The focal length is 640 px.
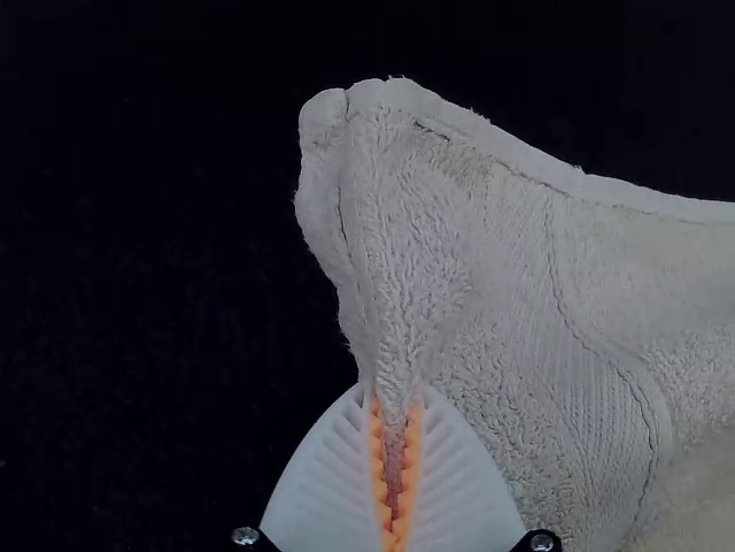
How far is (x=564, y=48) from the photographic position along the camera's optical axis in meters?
0.31

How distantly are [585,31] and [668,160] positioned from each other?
0.10 metres

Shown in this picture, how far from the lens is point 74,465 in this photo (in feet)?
0.59

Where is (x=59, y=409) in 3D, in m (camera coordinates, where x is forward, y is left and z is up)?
(0.189, 0.121, -0.043)

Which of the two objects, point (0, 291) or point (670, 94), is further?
point (670, 94)

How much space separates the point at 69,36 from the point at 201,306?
18.8 centimetres

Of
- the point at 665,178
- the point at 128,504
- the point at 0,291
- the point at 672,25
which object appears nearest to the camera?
the point at 128,504

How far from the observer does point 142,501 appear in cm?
18.0

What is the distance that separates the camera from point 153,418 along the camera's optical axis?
0.637ft

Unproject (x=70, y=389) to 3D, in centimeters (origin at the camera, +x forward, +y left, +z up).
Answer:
(19.3, 11.7, -3.6)

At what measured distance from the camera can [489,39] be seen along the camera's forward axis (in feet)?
0.99

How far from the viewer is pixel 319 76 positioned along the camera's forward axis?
27.2cm

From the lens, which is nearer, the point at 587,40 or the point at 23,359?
the point at 23,359

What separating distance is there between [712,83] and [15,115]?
389 mm

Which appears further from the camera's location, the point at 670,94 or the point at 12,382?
the point at 670,94

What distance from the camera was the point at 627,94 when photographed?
0.980 feet

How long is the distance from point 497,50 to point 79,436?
0.850 feet

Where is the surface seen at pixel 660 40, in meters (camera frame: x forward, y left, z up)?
(0.331, -0.160, 0.152)

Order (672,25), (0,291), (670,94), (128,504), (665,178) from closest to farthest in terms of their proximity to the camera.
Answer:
(128,504), (0,291), (665,178), (670,94), (672,25)

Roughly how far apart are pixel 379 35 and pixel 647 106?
0.14 m

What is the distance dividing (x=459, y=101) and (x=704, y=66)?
0.18 meters

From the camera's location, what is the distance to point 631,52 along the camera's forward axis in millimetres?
318

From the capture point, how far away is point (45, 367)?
0.638 feet
